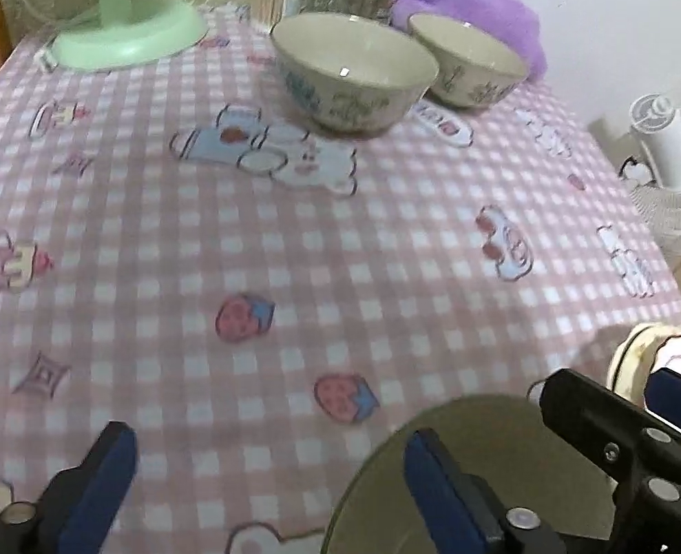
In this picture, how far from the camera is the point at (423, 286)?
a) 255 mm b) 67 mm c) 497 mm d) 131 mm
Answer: a) 255 mm
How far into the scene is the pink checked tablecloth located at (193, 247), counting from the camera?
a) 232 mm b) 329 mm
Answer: a) 232 mm
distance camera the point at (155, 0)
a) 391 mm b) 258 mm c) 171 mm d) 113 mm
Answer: a) 391 mm
